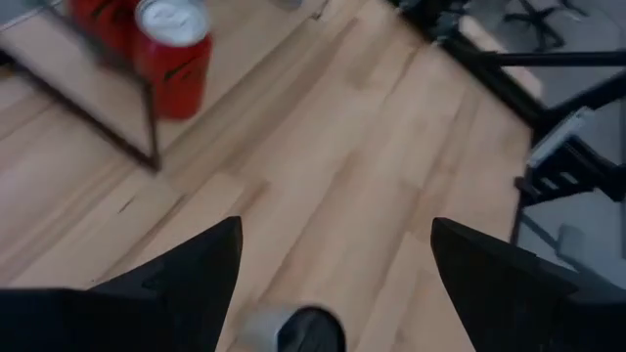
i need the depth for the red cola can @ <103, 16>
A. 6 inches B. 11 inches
B
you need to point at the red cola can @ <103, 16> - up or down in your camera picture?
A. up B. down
A
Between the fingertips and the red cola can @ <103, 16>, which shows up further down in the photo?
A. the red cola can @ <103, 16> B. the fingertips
B
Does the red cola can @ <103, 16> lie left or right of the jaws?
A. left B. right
A
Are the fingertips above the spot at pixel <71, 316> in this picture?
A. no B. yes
B
